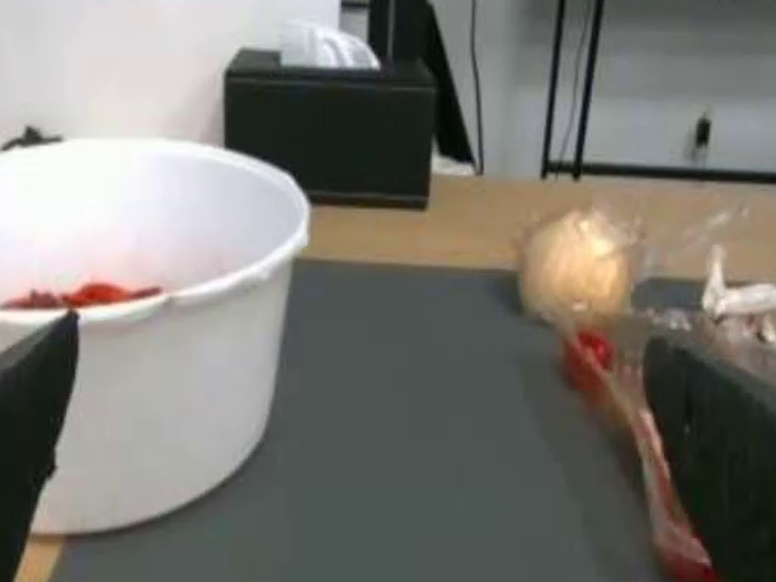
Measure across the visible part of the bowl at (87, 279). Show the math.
True size ≈ 22.2 cm
Edge pixels: (43, 147), (164, 512)
Apparent size = √((164 − 43)² + (512 − 147)²) = 385 px
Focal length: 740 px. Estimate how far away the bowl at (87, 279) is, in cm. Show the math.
Depth = focal length × true size / apparent size = 740 × 22.2 / 385 = 42.7 cm
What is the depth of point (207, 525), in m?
0.346
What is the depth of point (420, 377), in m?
0.460
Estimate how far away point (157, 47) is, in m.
0.807
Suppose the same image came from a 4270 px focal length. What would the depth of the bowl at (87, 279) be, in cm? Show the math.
Depth = focal length × true size / apparent size = 4270 × 22.2 / 385 = 246.2 cm
